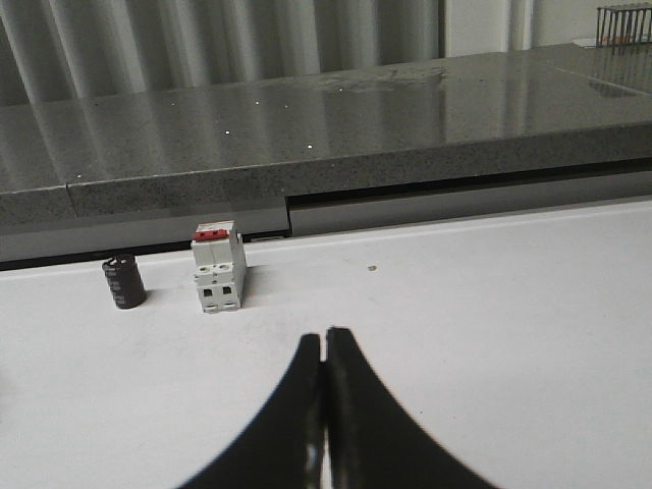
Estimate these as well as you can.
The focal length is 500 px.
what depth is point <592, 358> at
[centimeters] Roughly 36.6 centimeters from the viewpoint.
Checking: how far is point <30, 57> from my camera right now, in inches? Approximately 39.7 inches.
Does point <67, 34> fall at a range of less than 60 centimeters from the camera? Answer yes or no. No.
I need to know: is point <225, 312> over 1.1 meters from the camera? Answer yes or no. No.
